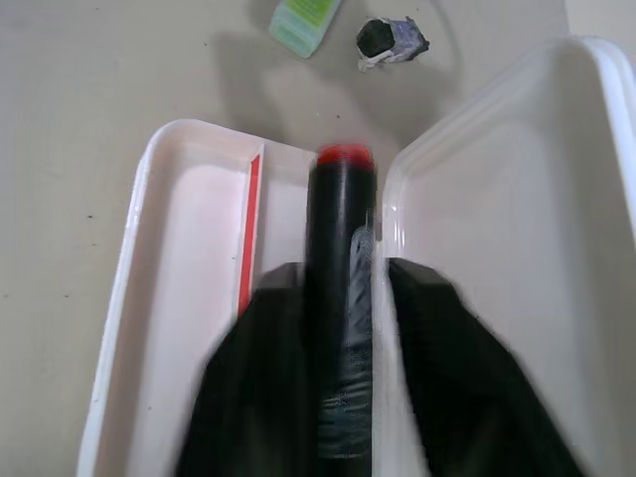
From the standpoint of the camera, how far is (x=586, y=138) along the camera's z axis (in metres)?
0.088

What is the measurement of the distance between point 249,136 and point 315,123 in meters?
0.048

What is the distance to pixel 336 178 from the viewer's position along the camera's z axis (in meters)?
0.100

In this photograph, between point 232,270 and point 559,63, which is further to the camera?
point 232,270

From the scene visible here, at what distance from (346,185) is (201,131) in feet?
0.238

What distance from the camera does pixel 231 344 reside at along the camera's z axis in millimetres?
70

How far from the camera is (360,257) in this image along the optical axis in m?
0.095

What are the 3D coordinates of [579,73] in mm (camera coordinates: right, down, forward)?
(62, -39, 90)

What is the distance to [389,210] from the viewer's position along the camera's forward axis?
0.524 ft

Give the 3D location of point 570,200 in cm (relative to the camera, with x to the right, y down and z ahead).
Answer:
(6.1, -0.9, 9.1)

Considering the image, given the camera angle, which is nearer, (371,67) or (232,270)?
(232,270)

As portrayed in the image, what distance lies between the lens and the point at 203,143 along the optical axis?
0.497 ft

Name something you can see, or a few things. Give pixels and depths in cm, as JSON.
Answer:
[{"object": "red marker", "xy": [340, 228], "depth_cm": 9.5}]

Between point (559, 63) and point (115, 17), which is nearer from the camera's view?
point (559, 63)

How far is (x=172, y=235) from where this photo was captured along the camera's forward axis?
146mm

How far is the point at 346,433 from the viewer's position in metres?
0.086

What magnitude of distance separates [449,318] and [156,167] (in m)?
0.115

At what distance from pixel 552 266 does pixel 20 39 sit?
0.597 ft
